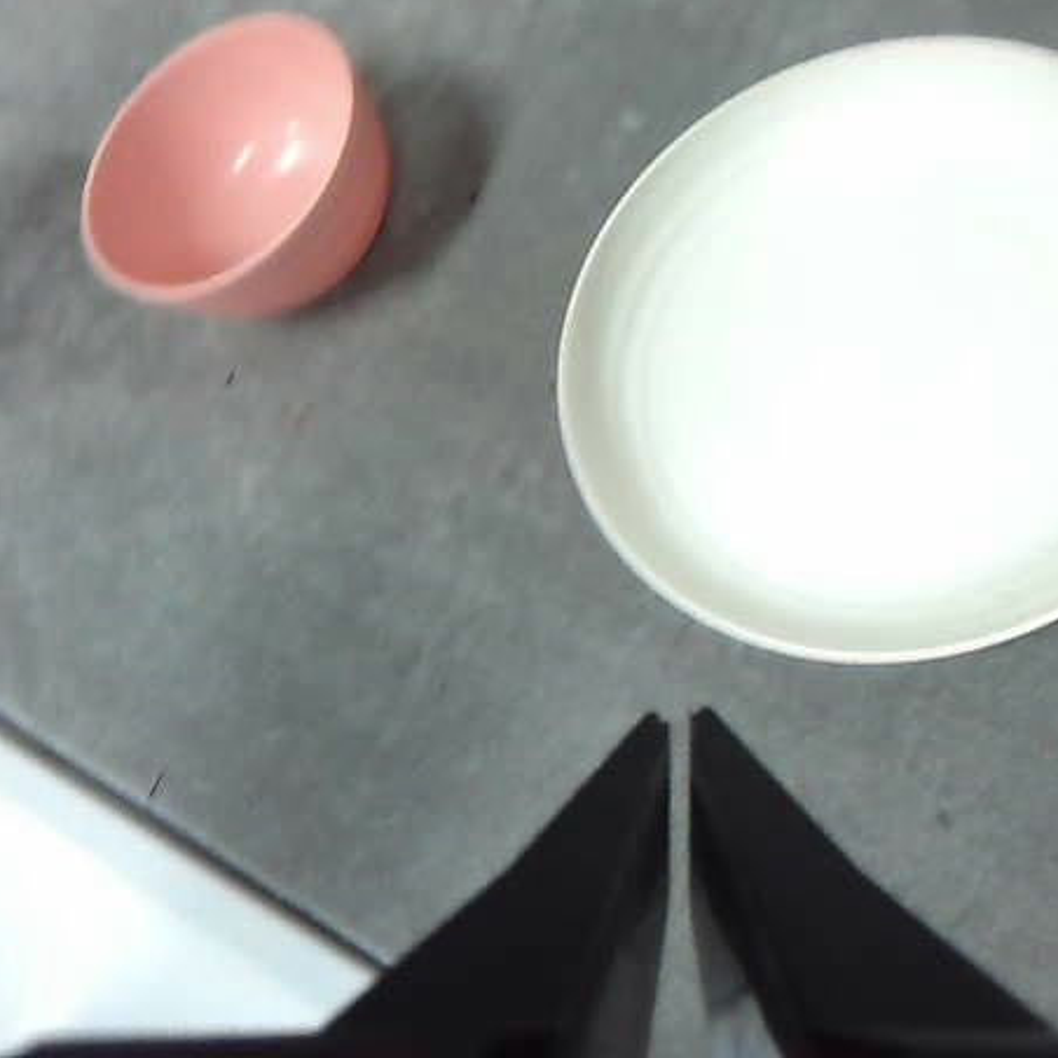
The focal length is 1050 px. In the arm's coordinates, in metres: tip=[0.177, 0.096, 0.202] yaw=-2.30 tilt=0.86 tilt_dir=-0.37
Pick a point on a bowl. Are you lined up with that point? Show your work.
Bowl: at (237, 186)
Where the gripper would land if lowered vertically: (931, 868)
Error right in the image ≈ -0.245 m
Error up in the image ≈ 0.262 m
Image right, in the arm's axes = (cos(yaw), sin(yaw)) = (cos(-2.30), sin(-2.30)) = (-0.666, -0.746)
Image up, in the arm's axes = (-sin(yaw), cos(yaw)) = (0.746, -0.666)
Move = error right * image right + error up * image up = -0.245 * (-0.666, -0.746) + 0.262 * (0.746, -0.666) = (0.359, 0.008) m
New position = tip + move = (0.177, 0.096) + (0.359, 0.008) = (0.536, 0.104) m
Distance to move = sqrt(0.359^2 + 0.008^2) = 0.359 m
Lined up (within 0.02 m)? 0.359 >= 0.02, so no
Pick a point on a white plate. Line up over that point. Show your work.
White plate: at (914, 333)
Where the gripper would land if lowered vertically: (931, 868)
Error right in the image ≈ 0.011 m
Error up in the image ≈ 0.154 m
Image right, in the arm's axes = (cos(yaw), sin(yaw)) = (cos(-2.30), sin(-2.30)) = (-0.666, -0.746)
Image up, in the arm's axes = (-sin(yaw), cos(yaw)) = (0.746, -0.666)
Move = error right * image right + error up * image up = 0.011 * (-0.666, -0.746) + 0.154 * (0.746, -0.666) = (0.108, -0.111) m
New position = tip + move = (0.177, 0.096) + (0.108, -0.111) = (0.285, -0.015) m
Distance to move = sqrt(0.108^2 + (-0.111)^2) = 0.155 m
Lined up before moving (within 0.02 m)? 0.155 >= 0.02, so no
